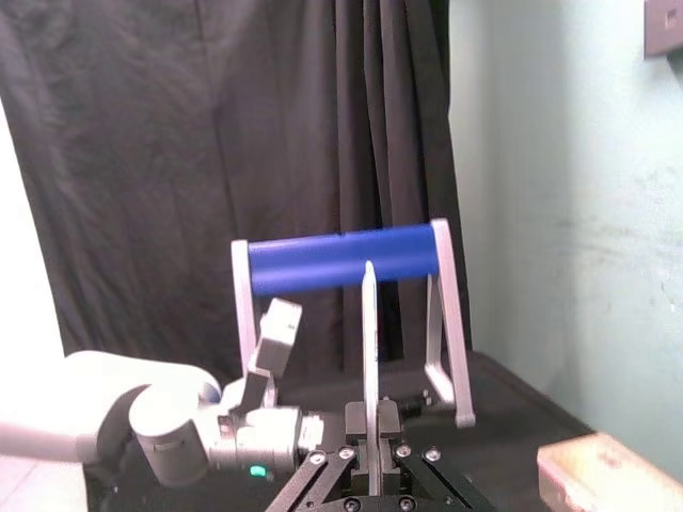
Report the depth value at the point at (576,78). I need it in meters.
0.830
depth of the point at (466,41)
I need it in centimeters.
120.2
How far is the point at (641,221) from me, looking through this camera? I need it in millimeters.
731
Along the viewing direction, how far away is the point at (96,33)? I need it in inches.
48.0
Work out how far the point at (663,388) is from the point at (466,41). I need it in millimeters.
1004
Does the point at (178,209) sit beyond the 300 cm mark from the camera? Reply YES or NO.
NO
